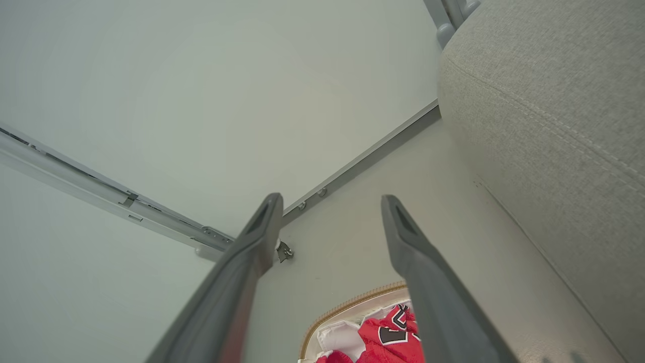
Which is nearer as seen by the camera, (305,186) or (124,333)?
(124,333)

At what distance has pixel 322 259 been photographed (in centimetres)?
77.4

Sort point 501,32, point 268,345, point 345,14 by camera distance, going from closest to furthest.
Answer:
point 501,32
point 345,14
point 268,345

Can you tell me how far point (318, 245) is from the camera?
827 millimetres

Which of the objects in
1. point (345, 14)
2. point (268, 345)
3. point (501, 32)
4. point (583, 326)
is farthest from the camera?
point (268, 345)

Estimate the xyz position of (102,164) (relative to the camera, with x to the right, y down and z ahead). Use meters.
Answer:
(-0.657, -0.044, 0.715)

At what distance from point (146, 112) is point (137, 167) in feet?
0.69

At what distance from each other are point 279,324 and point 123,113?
2.428 ft

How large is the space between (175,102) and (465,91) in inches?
25.63

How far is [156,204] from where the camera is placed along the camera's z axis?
85.2 centimetres

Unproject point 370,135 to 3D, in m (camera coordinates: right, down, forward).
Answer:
(0.150, -0.136, 0.774)

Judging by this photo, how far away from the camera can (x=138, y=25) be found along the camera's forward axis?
0.51 meters

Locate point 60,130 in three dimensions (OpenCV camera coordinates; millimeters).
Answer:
(-697, -128, 623)

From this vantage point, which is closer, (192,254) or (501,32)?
(501,32)

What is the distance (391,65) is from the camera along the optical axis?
0.65 m

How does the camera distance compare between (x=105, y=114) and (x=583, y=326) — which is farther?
(x=105, y=114)

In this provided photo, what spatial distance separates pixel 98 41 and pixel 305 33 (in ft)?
1.48

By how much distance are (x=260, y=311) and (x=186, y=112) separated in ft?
2.24

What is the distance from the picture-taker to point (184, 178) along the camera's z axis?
797 millimetres

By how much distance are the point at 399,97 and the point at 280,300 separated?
0.73 meters

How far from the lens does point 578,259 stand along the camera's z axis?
8.21 inches

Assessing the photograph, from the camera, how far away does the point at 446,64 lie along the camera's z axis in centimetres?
36.3

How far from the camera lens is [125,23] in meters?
0.50
